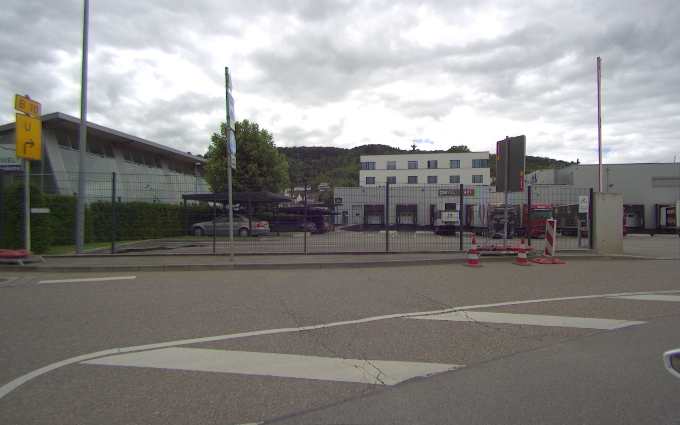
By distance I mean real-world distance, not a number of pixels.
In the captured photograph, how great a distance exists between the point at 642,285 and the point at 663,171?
5983 cm

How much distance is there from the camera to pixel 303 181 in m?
10.2

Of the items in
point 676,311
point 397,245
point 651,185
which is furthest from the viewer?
point 651,185

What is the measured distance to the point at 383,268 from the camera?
8.38 m

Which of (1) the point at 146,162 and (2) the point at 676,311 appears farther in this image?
(1) the point at 146,162

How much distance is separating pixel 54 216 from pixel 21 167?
23755 mm

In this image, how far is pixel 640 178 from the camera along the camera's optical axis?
51.3m

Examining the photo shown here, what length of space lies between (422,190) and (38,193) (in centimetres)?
5272

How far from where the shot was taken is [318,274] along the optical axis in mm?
7462

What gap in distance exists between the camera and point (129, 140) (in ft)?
126

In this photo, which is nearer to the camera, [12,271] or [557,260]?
[12,271]

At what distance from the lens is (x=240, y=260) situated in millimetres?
8331

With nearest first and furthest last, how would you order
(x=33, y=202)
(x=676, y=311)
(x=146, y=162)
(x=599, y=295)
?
(x=676, y=311) < (x=599, y=295) < (x=33, y=202) < (x=146, y=162)

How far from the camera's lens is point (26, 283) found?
19.7ft

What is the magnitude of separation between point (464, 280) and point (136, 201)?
649 inches

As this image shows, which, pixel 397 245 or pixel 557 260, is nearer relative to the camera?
pixel 557 260

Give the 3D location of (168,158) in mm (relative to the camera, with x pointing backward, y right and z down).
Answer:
(-46223, -23029, -7187)

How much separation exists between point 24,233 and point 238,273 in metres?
6.20

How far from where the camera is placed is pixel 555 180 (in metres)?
55.0

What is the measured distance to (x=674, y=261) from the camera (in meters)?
11.0

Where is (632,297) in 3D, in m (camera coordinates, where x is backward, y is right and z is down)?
(-6.23, 5.18, 1.42)

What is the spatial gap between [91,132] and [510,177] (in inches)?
1539

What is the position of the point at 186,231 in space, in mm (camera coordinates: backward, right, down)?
(-21621, -9671, 969)
